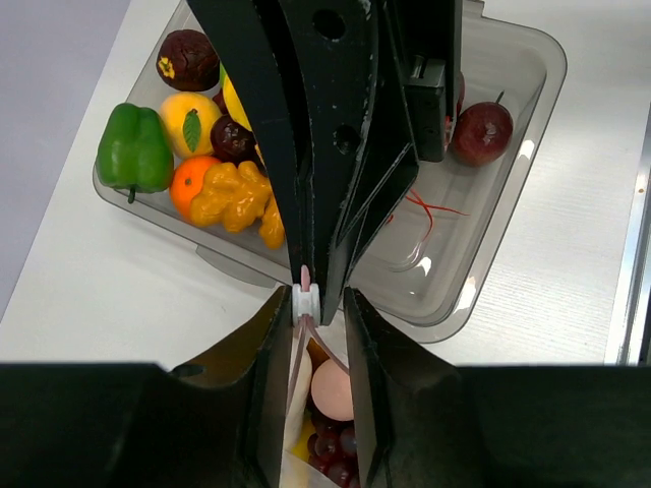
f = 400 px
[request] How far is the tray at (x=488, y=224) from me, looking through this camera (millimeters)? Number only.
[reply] 338
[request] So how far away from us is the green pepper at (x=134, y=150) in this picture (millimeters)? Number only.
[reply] 390
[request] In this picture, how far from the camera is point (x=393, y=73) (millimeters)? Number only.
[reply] 113
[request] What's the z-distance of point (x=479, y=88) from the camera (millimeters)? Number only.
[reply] 421
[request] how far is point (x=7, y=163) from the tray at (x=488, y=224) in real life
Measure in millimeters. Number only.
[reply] 564
